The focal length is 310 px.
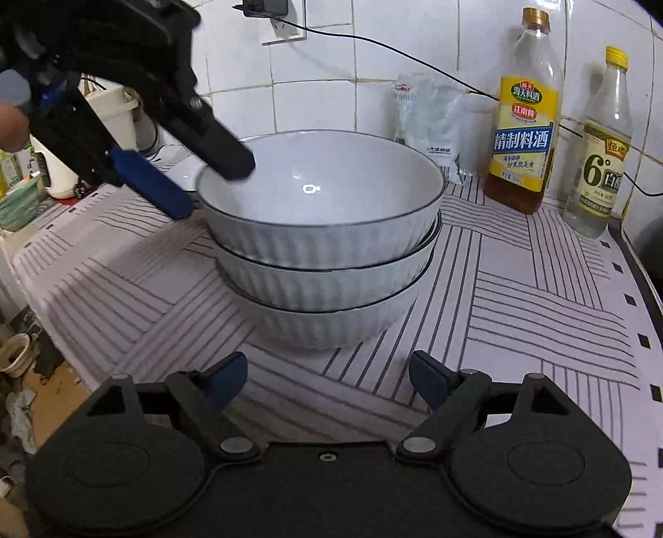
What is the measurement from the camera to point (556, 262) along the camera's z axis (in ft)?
0.79

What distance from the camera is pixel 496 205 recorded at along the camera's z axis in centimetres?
33.4

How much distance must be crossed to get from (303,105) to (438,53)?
24.0 centimetres

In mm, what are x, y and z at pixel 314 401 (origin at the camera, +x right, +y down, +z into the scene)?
(-6, 62, 157)

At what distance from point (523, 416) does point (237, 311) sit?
189 mm

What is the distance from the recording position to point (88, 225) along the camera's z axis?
0.36 meters

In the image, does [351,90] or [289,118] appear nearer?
[351,90]

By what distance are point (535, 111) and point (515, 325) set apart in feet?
0.82

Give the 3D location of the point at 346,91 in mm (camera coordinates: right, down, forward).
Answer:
(31, -301, 411)

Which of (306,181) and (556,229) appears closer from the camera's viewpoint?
(306,181)

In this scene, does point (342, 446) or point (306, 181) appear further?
point (306, 181)

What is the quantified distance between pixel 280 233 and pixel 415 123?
0.34 metres

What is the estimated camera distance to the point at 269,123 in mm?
503

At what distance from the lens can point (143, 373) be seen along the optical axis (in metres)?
0.17

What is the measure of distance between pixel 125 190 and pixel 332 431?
54.4 centimetres

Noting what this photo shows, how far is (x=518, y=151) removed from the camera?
28.6 cm

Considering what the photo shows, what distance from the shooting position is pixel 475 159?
385mm

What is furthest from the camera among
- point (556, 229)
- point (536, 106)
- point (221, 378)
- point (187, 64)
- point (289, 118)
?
point (289, 118)

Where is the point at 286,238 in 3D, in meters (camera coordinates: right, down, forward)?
(-0.013, -0.015, 0.101)

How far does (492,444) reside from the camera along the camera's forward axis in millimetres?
52

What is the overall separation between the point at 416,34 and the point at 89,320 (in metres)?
0.51

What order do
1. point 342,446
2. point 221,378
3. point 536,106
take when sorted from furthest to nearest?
1. point 536,106
2. point 221,378
3. point 342,446

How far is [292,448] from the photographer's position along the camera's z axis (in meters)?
0.06
